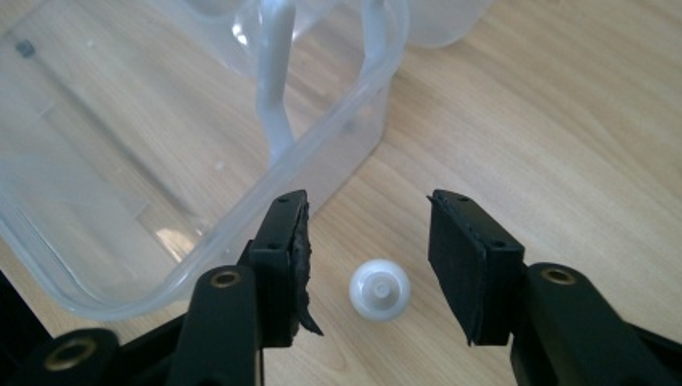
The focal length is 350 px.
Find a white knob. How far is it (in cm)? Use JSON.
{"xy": [386, 287], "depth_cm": 16.8}
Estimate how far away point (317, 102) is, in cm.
25.5
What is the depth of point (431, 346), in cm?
21.0
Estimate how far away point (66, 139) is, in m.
0.264
